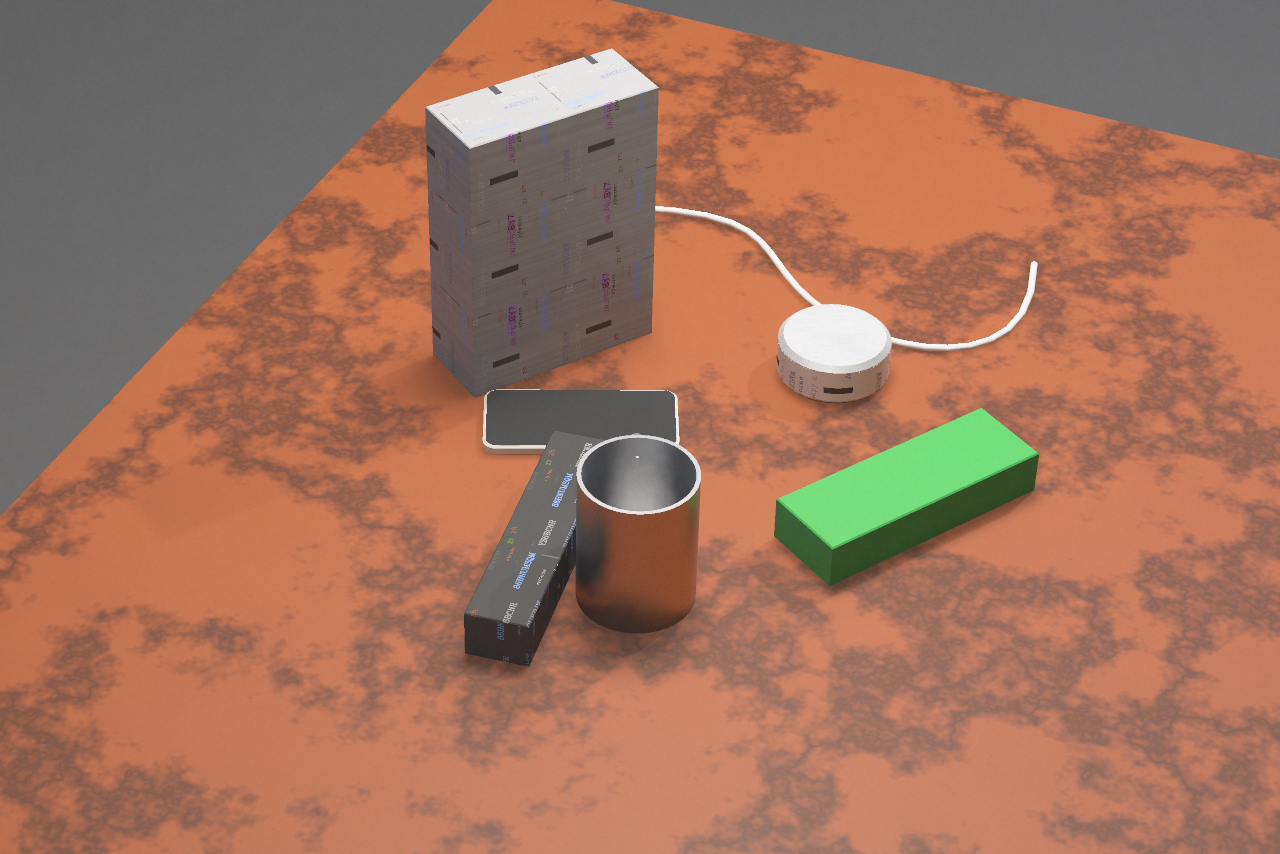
Query: checking depth order, the can @ (833, 353) or pixel (1171, 103) nearer the camera?
Result: It's the can @ (833, 353).
Query: I'm checking: the phone @ (575, 415) further than 3.2 m from the camera? Yes or no?
Result: No
Query: Along the viewing direction, how far away is the box @ (529, 560)?
Result: Maybe 1.88 m.
Query: What depth does the camera see pixel (878, 508) at?
Result: 1.93 m, roughly.
Query: From the camera, how far is pixel (261, 312)?
Result: 2.15 m.
Query: what is distance between the box @ (529, 560) and the can @ (833, 353)
Result: Straight line: 0.32 m.
